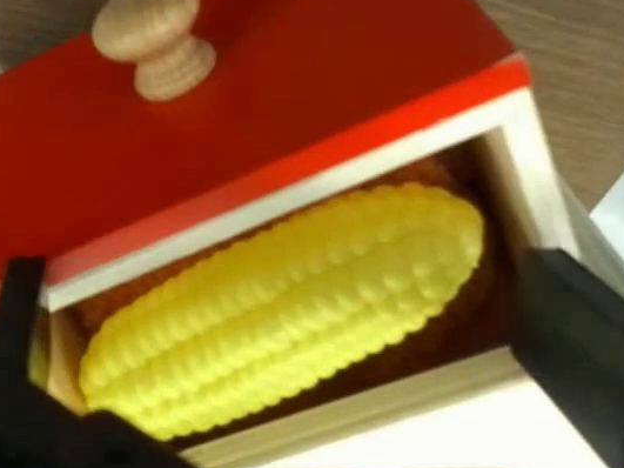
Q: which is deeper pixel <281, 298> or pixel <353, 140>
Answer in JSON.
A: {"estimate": "pixel <281, 298>"}
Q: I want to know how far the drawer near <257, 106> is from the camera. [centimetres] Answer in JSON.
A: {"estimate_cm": 16.4}
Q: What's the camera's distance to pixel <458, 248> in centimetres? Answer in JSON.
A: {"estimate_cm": 17.5}
